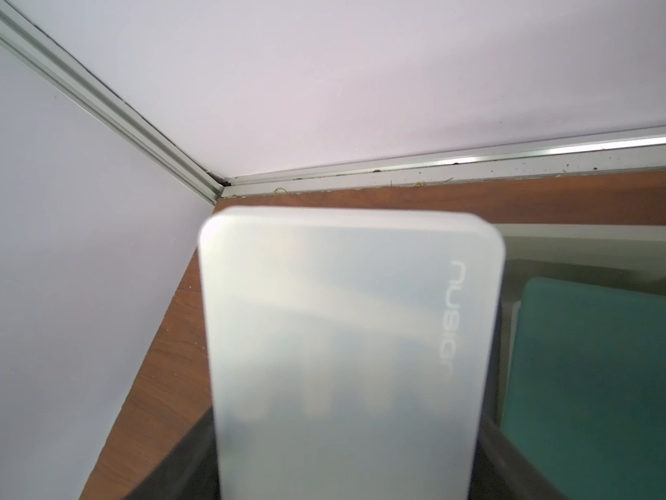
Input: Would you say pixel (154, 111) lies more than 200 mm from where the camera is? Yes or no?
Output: yes
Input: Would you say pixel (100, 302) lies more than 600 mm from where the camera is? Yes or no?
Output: no
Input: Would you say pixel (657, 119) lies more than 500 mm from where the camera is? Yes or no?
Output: no
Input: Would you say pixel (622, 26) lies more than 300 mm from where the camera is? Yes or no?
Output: no
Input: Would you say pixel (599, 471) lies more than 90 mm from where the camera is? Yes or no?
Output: yes
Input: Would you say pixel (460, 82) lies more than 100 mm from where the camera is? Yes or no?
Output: yes
